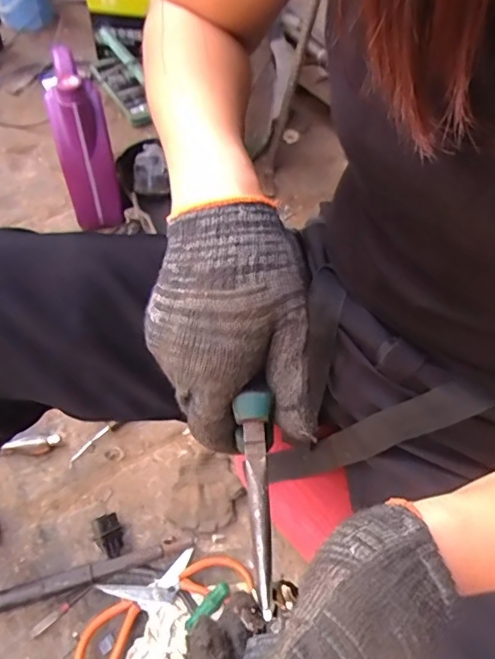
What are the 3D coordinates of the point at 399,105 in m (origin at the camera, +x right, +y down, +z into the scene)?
(0.060, -0.088, 0.199)

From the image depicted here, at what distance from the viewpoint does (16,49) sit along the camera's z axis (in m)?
1.307

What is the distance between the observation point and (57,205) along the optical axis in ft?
3.343

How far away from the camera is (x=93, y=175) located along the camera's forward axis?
3.002ft

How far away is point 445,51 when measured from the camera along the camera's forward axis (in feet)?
0.622

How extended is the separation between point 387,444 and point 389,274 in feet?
0.507

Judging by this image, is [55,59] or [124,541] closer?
[124,541]

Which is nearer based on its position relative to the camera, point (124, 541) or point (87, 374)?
point (87, 374)

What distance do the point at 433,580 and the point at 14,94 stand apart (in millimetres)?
1370

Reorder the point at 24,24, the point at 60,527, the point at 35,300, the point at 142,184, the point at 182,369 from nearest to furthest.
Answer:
1. the point at 182,369
2. the point at 35,300
3. the point at 60,527
4. the point at 142,184
5. the point at 24,24

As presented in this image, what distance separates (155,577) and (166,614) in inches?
1.85

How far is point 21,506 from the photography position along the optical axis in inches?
27.57

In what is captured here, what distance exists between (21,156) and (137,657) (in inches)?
38.59

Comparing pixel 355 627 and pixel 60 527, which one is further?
pixel 60 527

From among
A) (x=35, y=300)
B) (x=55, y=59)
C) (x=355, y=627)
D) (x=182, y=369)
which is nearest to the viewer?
(x=355, y=627)

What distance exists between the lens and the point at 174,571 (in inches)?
25.95

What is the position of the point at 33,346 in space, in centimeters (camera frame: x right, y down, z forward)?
(-14.5, 1.1, 33.9)

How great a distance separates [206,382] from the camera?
24.8cm

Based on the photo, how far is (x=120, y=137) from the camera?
127.5cm

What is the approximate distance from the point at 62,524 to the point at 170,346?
0.545m

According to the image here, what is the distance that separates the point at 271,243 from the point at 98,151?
2.461ft

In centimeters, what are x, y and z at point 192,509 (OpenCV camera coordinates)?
(-7.7, 25.3, 70.9)

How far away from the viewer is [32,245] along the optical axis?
36.0cm
